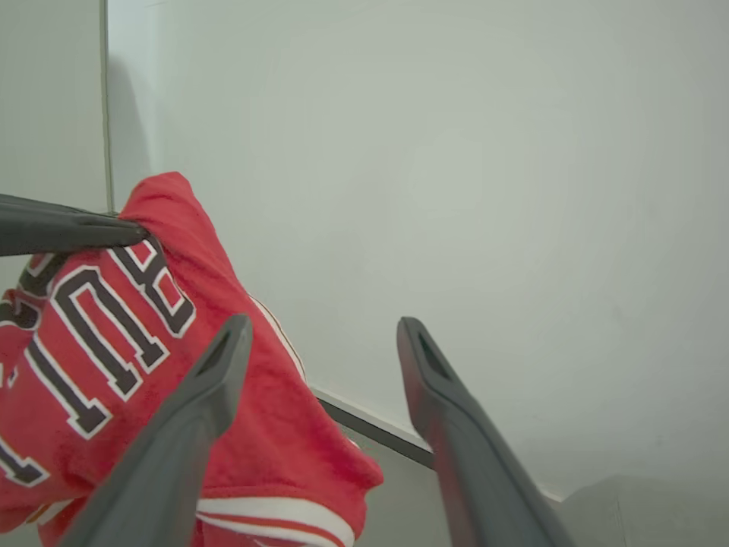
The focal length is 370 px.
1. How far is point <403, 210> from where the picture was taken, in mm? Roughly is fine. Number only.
702
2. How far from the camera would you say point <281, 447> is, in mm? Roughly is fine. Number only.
161
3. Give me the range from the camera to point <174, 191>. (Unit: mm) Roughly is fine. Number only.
180
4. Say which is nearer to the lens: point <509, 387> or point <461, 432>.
point <461, 432>
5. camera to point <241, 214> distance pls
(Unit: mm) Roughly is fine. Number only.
872
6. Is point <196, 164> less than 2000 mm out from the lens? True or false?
true
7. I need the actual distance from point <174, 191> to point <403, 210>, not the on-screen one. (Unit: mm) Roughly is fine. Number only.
553
